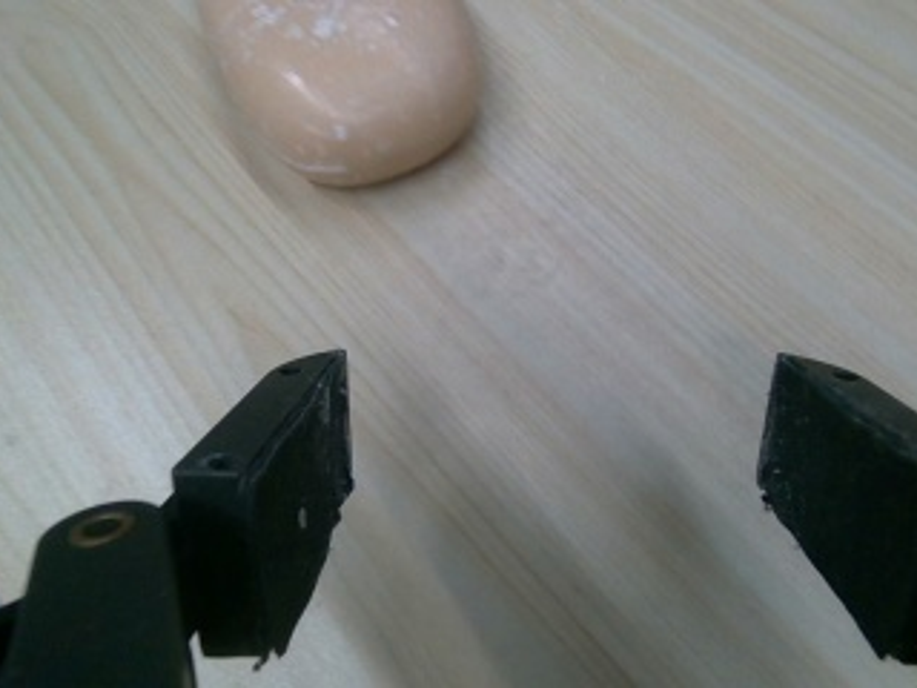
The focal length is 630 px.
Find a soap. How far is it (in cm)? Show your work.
Pixel: (351, 73)
Edges: (230, 93), (477, 93)
Size in pixels = 477 - 230 = 247 px
True size ≈ 5.5 cm
Depth = focal length × true size / size in pixels = 630 × 5.5 / 247 = 14.0 cm
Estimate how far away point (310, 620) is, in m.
0.12
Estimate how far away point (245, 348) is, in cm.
13.8
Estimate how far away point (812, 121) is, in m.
0.16
